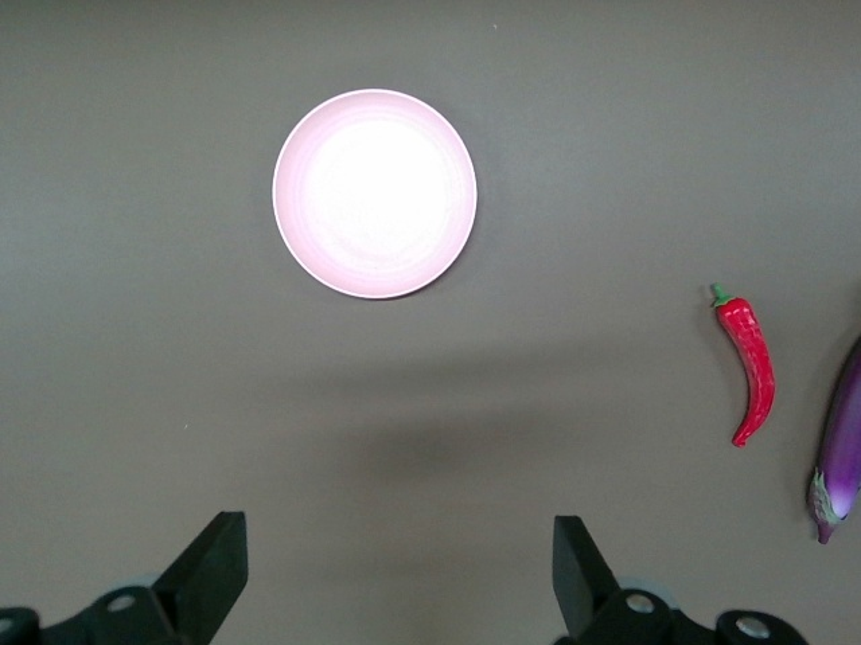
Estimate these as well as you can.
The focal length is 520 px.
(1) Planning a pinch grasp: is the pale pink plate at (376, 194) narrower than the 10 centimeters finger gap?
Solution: no
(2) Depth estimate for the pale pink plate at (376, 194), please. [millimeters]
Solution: Roughly 516 millimeters from the viewpoint.
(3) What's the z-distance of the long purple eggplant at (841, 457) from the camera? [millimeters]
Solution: Looks like 529 millimeters.
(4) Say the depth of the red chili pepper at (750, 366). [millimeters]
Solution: The depth is 526 millimeters.
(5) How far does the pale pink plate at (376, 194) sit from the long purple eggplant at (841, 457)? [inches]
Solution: The distance is about 21.4 inches.
